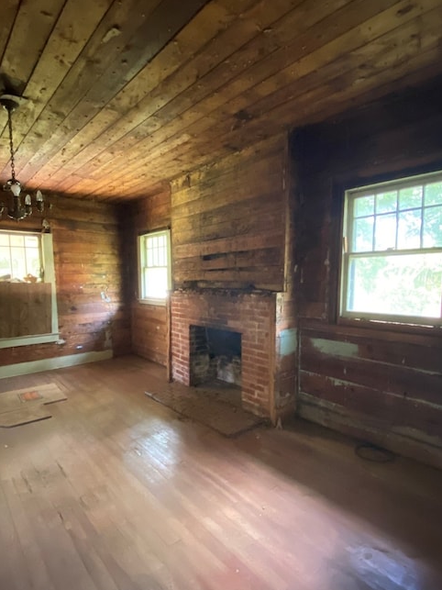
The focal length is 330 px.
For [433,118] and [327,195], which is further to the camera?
[327,195]

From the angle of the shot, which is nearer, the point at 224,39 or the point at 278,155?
the point at 224,39

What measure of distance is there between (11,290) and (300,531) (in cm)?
474

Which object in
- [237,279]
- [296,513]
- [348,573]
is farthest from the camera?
[237,279]

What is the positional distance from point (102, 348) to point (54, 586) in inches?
173

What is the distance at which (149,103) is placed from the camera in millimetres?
2445

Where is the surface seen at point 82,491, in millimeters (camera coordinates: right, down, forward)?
(-968, 1377, 2142)

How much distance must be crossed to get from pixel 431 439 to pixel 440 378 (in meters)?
0.48

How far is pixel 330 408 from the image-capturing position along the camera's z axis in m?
3.14

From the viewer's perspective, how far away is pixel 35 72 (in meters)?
2.03

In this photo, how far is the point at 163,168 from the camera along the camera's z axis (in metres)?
3.97

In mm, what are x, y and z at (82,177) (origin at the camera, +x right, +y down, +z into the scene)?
(-1826, -1515, 4223)

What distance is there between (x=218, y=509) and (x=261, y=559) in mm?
425

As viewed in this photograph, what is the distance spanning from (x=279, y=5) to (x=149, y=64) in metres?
0.78

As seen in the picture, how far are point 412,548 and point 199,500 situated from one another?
4.02 ft

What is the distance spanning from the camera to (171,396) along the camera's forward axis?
153 inches

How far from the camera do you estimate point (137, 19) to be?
1.67m

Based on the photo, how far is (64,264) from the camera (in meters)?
5.17

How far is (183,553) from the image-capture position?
5.48 ft

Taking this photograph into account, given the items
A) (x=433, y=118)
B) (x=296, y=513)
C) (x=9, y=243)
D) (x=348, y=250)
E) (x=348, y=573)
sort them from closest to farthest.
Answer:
(x=348, y=573)
(x=296, y=513)
(x=433, y=118)
(x=348, y=250)
(x=9, y=243)

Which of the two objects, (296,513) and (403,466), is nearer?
(296,513)

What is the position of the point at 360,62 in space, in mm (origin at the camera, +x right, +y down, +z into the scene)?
(844, -1411, 2163)

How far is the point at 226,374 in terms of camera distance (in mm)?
4467
